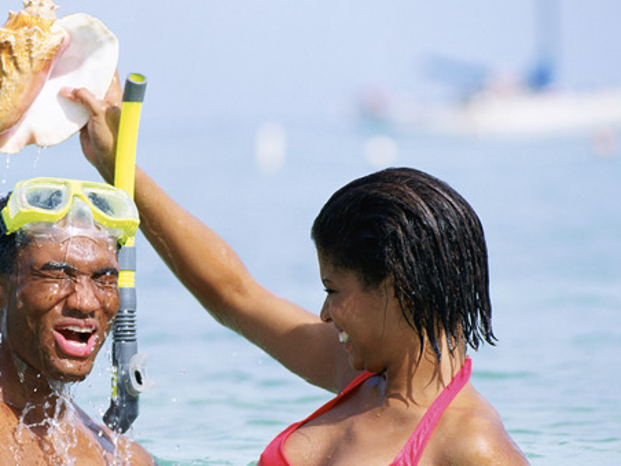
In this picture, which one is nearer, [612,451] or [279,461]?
[279,461]

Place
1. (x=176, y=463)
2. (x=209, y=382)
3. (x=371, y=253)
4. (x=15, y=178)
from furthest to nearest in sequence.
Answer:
(x=15, y=178)
(x=209, y=382)
(x=176, y=463)
(x=371, y=253)

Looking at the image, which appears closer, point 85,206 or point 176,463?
point 85,206

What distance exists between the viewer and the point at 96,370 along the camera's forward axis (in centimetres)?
1733

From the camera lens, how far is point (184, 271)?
354 inches

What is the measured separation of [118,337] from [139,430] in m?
6.06

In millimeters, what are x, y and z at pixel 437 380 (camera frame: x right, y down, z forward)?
(373, 432, 7559)

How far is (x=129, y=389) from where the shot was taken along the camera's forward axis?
26.4 ft

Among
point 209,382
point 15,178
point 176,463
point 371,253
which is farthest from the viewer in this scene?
point 15,178

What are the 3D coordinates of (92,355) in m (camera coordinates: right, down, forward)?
(-0.66, 0.37, 7.71)

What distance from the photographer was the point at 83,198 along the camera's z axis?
7823 mm

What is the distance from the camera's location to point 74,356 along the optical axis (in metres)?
7.65

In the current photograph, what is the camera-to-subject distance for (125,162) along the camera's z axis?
8.24 metres

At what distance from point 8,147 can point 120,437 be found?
121 cm

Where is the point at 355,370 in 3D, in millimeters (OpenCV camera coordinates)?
(146, 451, 8427)

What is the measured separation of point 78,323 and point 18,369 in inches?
17.8

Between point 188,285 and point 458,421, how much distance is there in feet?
6.81

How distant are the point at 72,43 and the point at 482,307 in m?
1.82

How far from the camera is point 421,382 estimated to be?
7.58 metres

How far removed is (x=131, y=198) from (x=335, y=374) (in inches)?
42.3

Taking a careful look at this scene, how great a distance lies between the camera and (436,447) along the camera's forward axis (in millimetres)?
7303

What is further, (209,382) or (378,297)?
(209,382)

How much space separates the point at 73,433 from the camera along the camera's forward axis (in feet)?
27.5
